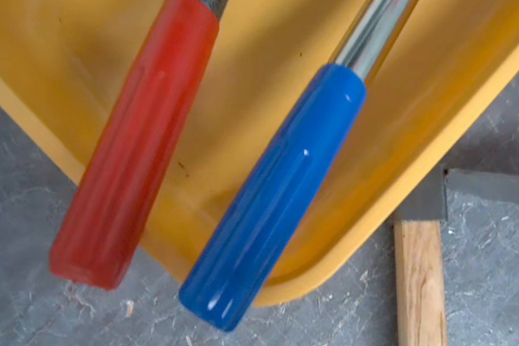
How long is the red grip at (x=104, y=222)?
~11.3 cm.
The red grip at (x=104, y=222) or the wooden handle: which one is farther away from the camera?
The wooden handle.
